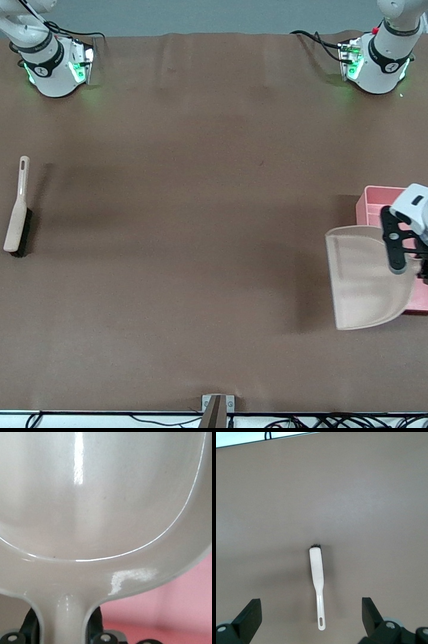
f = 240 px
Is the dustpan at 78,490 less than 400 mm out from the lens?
Yes.
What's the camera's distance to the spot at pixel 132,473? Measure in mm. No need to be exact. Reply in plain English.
Around 190 mm.
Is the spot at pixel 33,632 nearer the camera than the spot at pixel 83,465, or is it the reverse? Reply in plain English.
It's the spot at pixel 33,632.
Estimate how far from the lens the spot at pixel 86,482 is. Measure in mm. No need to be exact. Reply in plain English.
Somewhere near 188 mm.
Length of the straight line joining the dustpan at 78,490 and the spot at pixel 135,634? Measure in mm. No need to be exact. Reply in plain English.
Around 333 mm.
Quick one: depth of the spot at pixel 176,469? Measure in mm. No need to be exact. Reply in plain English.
I'd estimate 193 mm.
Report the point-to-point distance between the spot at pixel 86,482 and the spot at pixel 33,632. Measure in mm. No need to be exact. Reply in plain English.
~115 mm
